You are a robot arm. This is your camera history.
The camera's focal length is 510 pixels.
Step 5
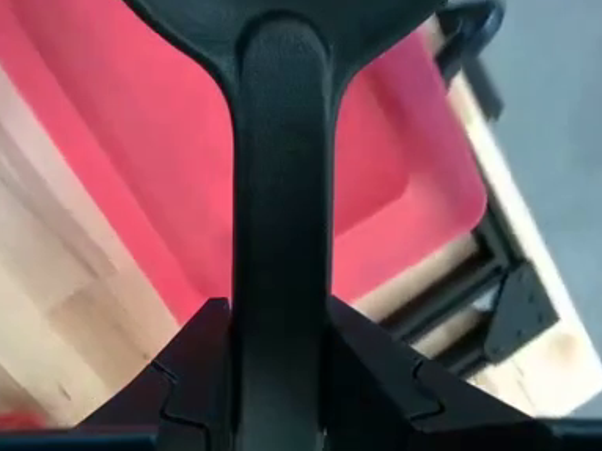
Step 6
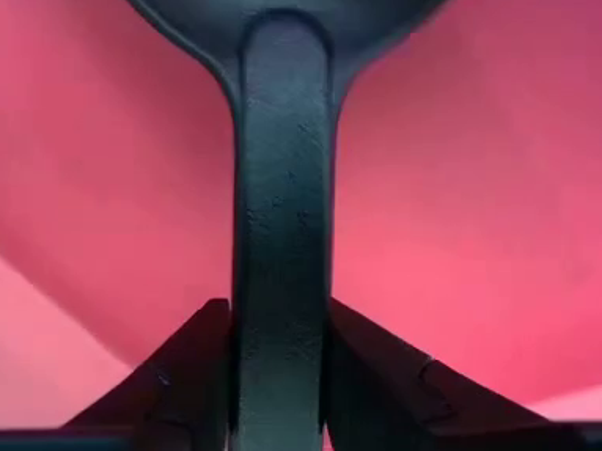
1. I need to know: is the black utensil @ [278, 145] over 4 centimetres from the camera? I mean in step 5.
yep
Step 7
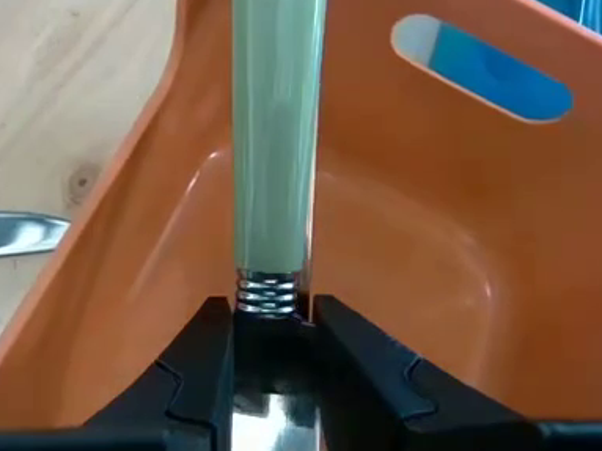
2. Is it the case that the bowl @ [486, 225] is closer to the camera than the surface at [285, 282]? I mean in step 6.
nope
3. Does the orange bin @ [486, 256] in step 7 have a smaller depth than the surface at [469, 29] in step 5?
yep
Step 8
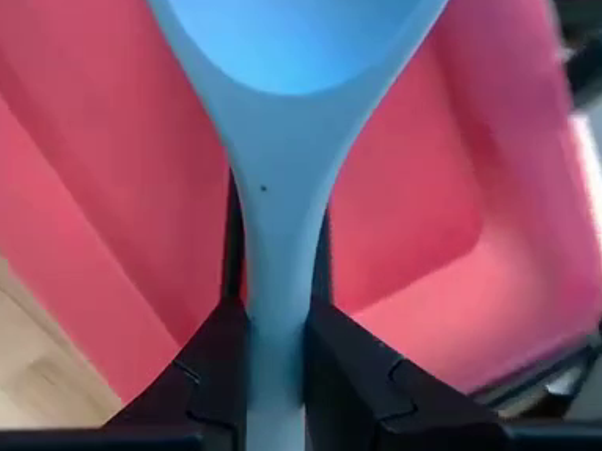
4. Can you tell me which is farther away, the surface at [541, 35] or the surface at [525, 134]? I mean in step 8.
the surface at [525, 134]
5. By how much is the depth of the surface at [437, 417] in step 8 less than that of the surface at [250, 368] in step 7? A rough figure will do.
3 centimetres
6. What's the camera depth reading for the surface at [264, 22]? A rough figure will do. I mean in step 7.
8 centimetres
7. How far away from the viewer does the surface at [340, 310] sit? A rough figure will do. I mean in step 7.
10 centimetres
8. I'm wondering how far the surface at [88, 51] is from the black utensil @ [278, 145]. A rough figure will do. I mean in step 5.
25 centimetres
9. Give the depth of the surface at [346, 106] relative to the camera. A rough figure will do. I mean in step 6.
11 centimetres
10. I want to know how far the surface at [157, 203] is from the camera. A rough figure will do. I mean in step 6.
12 centimetres
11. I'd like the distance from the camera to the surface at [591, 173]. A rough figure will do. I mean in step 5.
135 centimetres
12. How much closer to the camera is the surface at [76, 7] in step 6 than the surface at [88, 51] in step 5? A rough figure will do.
19 centimetres
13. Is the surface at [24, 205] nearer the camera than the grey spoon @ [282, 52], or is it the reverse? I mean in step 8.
the grey spoon @ [282, 52]
